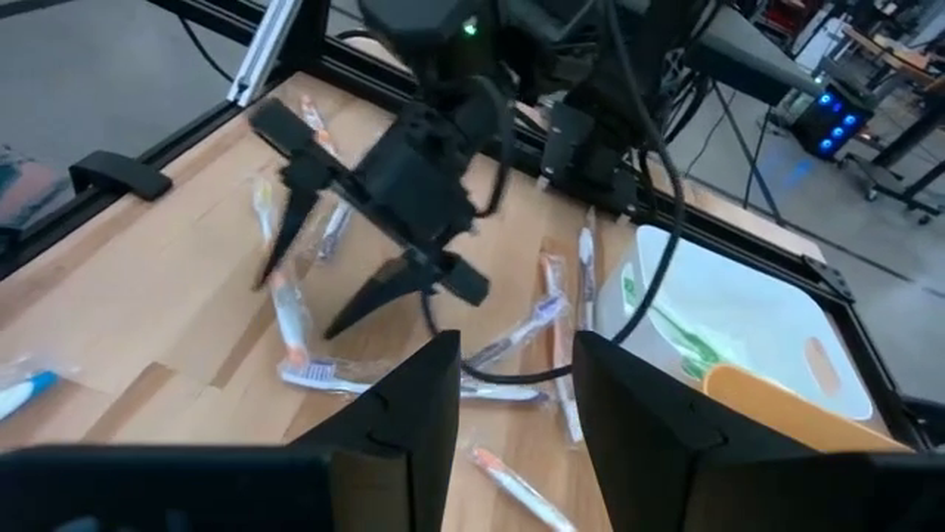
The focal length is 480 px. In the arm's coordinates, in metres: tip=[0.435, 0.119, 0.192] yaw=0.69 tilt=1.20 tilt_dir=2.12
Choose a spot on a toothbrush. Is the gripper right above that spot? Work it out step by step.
Toothbrush: pixel (27, 389)
Going straight down, the gripper lands: below the image
Gap right in the image ≈ -0.180 m
Gap up in the image ≈ 0.066 m
Image right, in the arm's axes = (cos(yaw), sin(yaw)) = (cos(0.69), sin(0.69)) = (0.771, 0.637)
Image up, in the arm's axes = (-sin(yaw), cos(yaw)) = (-0.637, 0.771)
Move = gap right · image right + gap up · image up = -0.180 · (0.771, 0.637) + 0.066 · (-0.637, 0.771) = (-0.181, -0.064) m
Goal = tip + move = (0.435, 0.119) + (-0.181, -0.064) = (0.254, 0.055) m
Length of the move = √((-0.181)² + (-0.064)²) = 0.192 m
Lined up (within 0.02 m)? 0.192 ≥ 0.02, so no
